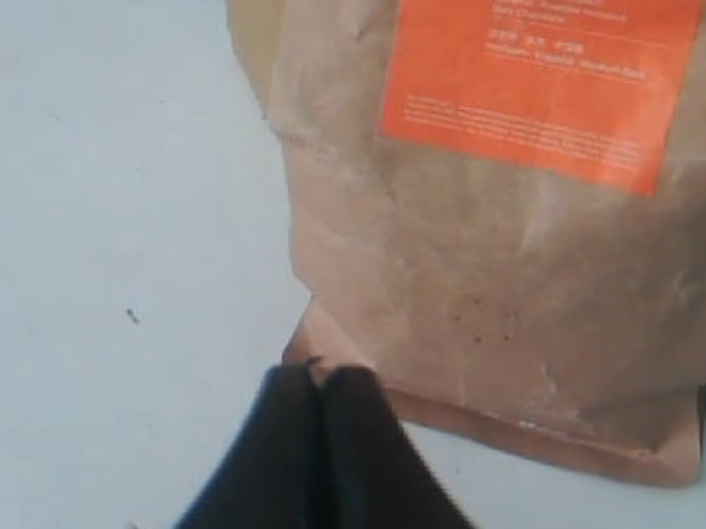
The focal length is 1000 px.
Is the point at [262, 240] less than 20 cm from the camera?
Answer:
No
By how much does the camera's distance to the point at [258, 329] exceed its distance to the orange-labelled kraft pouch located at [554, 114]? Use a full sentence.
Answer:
The additional distance from the camera to the point at [258, 329], beyond the orange-labelled kraft pouch located at [554, 114], is 9.6 cm.
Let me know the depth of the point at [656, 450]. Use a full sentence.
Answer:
Seen from the camera, the point at [656, 450] lies at a depth of 29.4 cm.
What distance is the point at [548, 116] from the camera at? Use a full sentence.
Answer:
The distance between the camera and the point at [548, 116] comes out to 24.9 cm.
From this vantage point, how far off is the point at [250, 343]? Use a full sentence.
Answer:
The distance from the camera to the point at [250, 343] is 33.9 cm.
